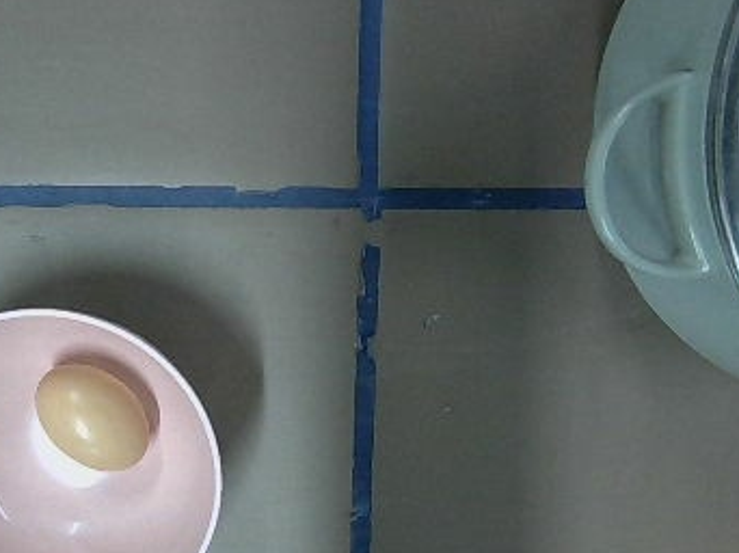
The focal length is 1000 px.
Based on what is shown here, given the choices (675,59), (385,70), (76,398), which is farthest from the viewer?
(385,70)

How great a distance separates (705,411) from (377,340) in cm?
16.4

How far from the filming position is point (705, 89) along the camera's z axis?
35.2 cm

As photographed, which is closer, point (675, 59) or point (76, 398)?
point (675, 59)

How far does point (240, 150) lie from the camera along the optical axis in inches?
18.36

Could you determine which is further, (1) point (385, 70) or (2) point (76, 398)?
(1) point (385, 70)

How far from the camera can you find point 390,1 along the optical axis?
46.5cm

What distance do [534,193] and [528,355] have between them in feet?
0.254

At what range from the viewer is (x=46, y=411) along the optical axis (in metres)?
0.445

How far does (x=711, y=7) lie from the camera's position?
0.349 meters

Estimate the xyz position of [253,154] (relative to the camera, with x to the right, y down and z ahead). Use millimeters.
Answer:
(-54, -57, 467)

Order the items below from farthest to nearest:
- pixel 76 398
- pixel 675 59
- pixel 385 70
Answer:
1. pixel 385 70
2. pixel 76 398
3. pixel 675 59

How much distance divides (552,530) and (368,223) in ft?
0.589

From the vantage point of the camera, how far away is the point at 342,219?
476mm

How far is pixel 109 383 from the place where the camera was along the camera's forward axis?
0.449 meters

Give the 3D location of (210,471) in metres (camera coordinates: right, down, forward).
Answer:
(-0.068, 0.084, 0.423)

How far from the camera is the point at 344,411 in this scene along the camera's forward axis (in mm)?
488

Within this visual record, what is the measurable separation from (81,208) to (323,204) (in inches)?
4.49

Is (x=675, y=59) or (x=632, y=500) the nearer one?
(x=675, y=59)

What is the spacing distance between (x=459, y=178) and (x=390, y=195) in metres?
0.033

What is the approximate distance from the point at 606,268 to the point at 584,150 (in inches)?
2.25

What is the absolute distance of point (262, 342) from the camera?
480 mm

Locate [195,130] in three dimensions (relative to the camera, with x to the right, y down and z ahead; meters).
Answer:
(-0.081, -0.068, 0.463)
